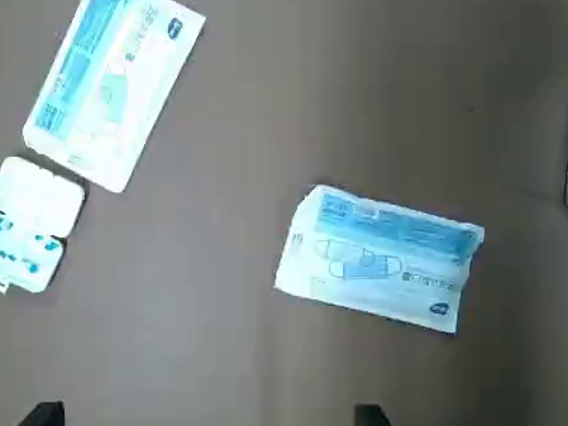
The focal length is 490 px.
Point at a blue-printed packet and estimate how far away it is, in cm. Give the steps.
Pixel: (130, 37)
Edge pixels: (56, 53), (164, 104)
Size in pixels = √((164 - 56)² + (104 - 53)²) = 119 px
Physical size ≈ 14.6 cm
Depth = focal length × physical size / size in pixels = 490 × 14.6 / 119 = 60.1 cm
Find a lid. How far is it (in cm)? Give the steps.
Pixel: (32, 195)
Edge pixels: (25, 223), (48, 171)
Size in pixels = √((48 - 25)² + (223 - 171)²) = 57 px
Physical size ≈ 7.5 cm
Depth = focal length × physical size / size in pixels = 490 × 7.5 / 57 = 64.5 cm
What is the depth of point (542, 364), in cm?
65.2
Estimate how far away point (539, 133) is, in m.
0.610
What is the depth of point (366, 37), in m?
0.601
